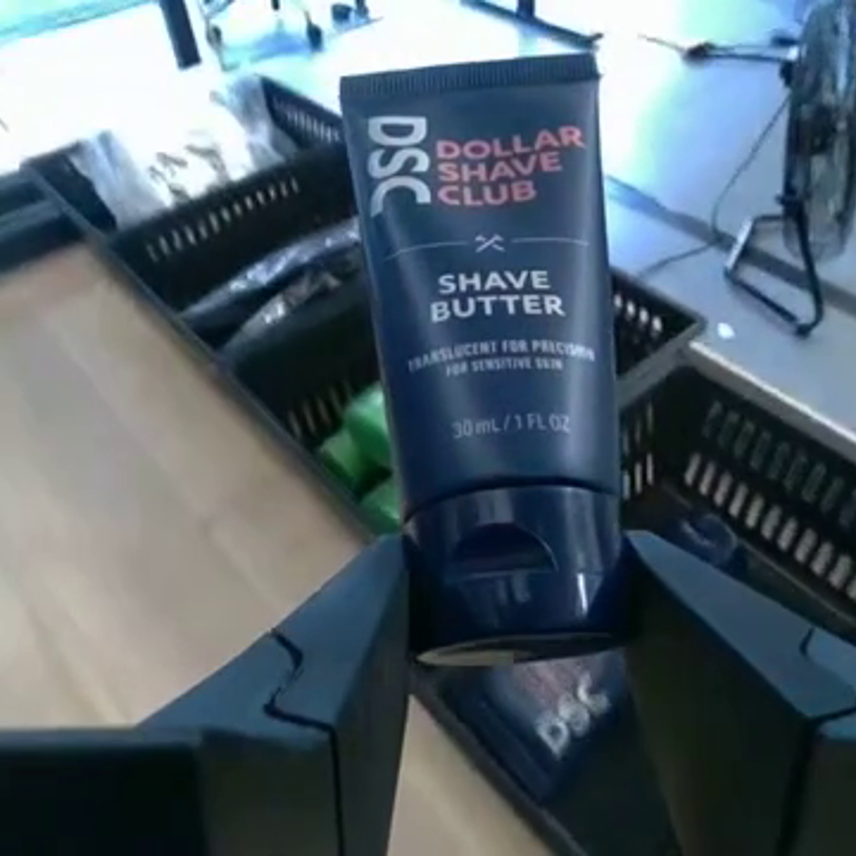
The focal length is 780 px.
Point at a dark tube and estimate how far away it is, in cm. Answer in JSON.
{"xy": [471, 134], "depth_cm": 10.3}
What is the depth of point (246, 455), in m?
0.33
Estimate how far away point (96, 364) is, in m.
0.37
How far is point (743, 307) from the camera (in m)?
1.69
